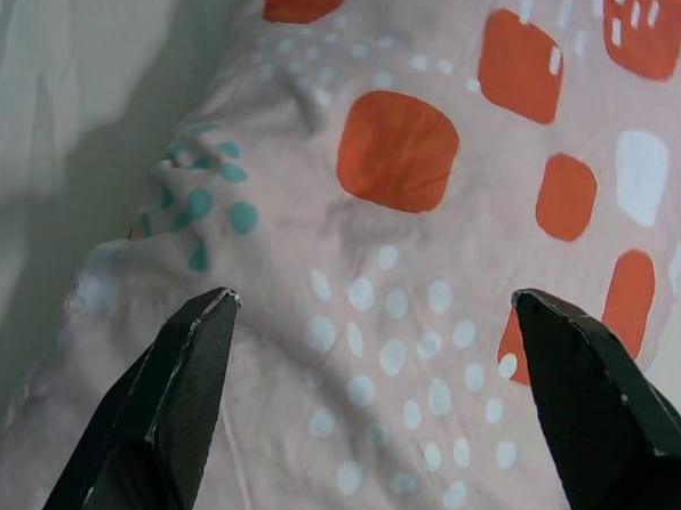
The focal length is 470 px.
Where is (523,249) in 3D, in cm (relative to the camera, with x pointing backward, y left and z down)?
(-24.1, -9.6, -0.3)

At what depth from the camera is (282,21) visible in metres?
0.270

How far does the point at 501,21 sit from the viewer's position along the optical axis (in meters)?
0.267

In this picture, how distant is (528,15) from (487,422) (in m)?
0.231

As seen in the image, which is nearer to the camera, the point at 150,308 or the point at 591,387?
the point at 591,387

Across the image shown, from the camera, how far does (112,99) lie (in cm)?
28.9

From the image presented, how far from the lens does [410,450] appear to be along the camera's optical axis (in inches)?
8.38

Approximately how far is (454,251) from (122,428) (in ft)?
0.618

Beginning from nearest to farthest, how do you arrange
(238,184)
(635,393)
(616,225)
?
(635,393) → (238,184) → (616,225)

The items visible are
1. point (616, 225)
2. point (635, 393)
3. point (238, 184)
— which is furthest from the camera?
point (616, 225)

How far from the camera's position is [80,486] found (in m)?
0.062

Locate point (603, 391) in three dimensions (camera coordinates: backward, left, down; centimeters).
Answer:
(-7.5, -4.3, 2.3)

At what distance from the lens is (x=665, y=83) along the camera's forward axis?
287 mm

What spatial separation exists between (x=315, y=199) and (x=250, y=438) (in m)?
0.108

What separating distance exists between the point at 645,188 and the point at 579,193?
52 mm

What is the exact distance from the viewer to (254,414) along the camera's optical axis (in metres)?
0.193

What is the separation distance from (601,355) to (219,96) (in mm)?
226

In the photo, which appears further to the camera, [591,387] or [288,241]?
[288,241]

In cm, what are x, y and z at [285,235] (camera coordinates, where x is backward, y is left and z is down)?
(-19.1, 2.3, -0.8)

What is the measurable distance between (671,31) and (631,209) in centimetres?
12.8

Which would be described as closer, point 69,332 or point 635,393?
point 635,393

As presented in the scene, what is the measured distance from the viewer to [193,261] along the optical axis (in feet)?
0.599

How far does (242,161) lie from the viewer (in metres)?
0.200
